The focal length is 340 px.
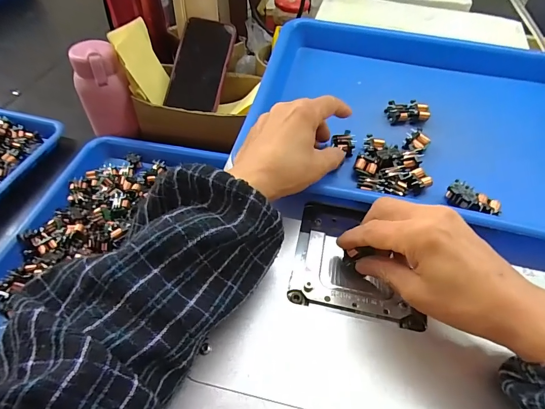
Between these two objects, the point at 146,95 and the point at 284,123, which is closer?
the point at 284,123

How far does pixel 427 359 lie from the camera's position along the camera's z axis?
0.22m

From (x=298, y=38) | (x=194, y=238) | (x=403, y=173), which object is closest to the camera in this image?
(x=194, y=238)

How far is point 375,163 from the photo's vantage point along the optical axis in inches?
12.21

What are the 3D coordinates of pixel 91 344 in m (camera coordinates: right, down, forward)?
(-0.083, 0.064, 0.157)

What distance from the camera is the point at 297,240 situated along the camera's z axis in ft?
0.90

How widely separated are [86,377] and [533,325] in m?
0.21

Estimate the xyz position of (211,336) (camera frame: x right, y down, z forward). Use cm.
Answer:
(-3.9, 8.5, 22.1)

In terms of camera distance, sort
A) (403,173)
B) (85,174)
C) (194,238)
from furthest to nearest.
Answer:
(85,174)
(403,173)
(194,238)

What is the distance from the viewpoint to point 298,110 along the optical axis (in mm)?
254

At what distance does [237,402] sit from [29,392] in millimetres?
105

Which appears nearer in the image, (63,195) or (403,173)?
(403,173)

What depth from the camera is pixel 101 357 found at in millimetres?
154

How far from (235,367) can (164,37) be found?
55.4 cm

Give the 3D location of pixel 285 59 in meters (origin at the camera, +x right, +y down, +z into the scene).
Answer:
(0.015, -0.164, 0.390)

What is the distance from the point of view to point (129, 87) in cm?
49.1

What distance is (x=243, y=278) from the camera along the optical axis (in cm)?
21.3

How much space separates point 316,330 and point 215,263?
0.09 metres

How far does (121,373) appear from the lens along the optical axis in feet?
0.51

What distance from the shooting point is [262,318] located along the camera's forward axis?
23.5 centimetres

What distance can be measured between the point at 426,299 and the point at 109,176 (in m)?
0.43

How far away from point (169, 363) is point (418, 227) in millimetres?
155

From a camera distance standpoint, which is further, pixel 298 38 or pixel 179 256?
pixel 298 38
